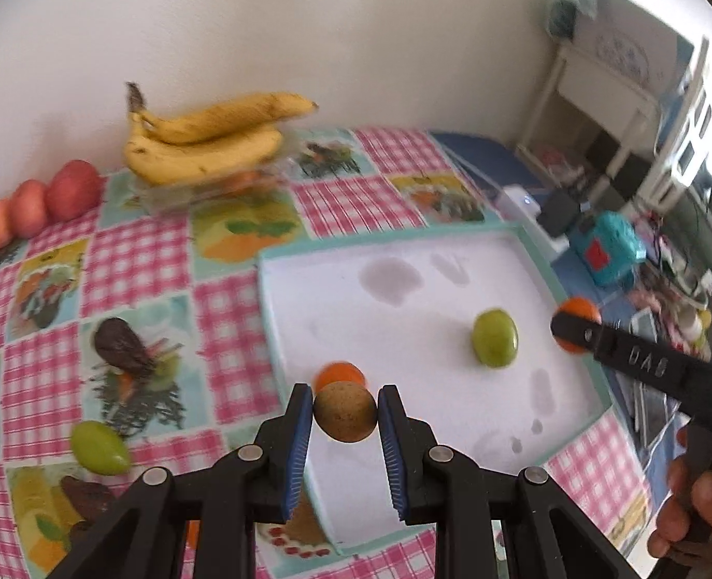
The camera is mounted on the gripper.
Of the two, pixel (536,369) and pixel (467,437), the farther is pixel (536,369).
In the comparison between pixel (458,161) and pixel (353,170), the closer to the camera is pixel (353,170).
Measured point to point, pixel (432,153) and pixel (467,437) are 39.8 centimeters apart.
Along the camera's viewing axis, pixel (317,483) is 18.4 centimeters out.
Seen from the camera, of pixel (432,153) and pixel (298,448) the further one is pixel (432,153).
